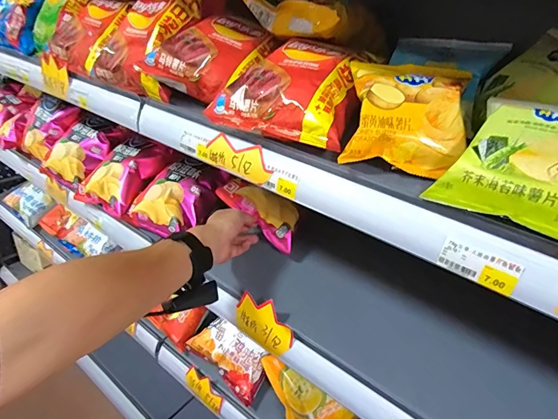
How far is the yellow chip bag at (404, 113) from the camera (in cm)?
38.1
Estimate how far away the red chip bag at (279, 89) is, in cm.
43.3
